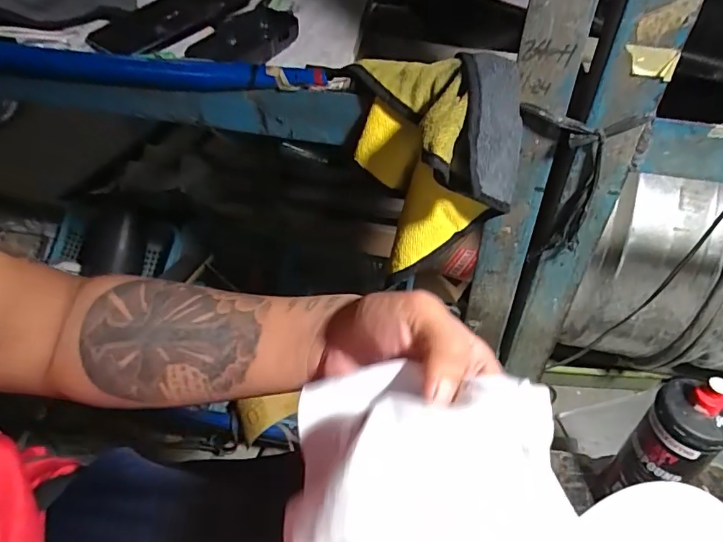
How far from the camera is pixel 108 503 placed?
38.3 cm

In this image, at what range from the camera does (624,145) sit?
1.132ft

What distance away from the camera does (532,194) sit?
398mm

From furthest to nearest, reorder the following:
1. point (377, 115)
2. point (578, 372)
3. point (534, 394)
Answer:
point (578, 372) → point (377, 115) → point (534, 394)

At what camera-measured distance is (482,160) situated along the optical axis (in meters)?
0.31

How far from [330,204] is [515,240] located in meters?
0.93

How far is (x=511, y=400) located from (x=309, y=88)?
0.29 m

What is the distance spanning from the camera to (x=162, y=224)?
3.035 feet

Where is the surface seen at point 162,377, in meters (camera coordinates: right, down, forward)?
(-0.132, 0.072, 0.336)

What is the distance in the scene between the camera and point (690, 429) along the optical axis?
47.0cm

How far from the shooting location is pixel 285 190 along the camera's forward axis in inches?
52.65

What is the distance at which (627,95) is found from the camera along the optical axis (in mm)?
326

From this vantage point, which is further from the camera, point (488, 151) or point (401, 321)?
point (488, 151)

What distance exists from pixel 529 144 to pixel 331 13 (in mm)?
314

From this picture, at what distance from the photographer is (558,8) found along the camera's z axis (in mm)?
309

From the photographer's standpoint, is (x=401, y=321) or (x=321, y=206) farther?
(x=321, y=206)

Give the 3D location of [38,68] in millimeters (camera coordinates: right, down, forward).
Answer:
(-271, -172, 439)

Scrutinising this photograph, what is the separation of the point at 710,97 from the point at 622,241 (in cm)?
21.3

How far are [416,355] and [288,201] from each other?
1.15 metres

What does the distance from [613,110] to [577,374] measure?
28.89 inches

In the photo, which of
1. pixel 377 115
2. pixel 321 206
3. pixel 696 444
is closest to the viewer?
pixel 377 115

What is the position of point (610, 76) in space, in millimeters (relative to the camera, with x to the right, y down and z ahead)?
(174, -136, 321)

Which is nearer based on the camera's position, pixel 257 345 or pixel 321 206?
pixel 257 345
